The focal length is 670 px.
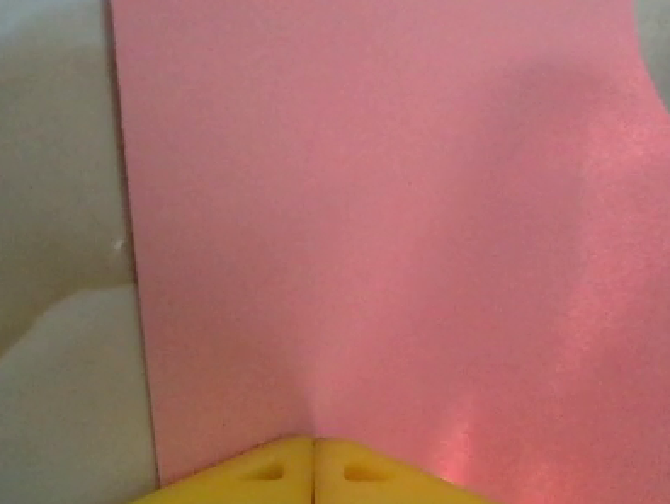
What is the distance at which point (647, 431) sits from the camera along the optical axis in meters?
0.141

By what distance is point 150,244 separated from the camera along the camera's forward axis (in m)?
0.068

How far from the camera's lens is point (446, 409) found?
0.115 meters

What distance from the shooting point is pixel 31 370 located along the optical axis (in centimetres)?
6.3

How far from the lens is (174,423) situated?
77 millimetres

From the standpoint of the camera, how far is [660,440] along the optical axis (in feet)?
0.462

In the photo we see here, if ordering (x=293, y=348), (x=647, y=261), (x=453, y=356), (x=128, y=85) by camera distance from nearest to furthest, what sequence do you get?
(x=128, y=85), (x=293, y=348), (x=453, y=356), (x=647, y=261)

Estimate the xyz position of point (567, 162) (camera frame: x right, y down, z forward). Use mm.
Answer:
(41, -16, 118)

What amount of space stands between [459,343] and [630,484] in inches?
2.29

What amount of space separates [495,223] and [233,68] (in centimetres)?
5.7

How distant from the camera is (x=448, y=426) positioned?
4.60 inches

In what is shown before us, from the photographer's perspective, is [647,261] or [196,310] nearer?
[196,310]

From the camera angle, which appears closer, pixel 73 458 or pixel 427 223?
pixel 73 458

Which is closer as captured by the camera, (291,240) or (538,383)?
(291,240)

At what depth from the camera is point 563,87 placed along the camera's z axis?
0.366ft

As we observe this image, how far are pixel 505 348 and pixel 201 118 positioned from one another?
76mm

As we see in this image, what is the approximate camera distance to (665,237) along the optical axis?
0.447 ft

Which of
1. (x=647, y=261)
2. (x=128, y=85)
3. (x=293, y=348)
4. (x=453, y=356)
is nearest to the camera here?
(x=128, y=85)

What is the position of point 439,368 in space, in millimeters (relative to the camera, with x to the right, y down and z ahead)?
(17, 19, 111)

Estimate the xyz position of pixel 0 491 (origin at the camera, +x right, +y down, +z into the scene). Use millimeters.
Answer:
(-32, 23, 64)

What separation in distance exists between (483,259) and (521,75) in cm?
3.0

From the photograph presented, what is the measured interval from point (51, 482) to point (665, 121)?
0.403 feet

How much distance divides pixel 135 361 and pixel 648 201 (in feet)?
0.346
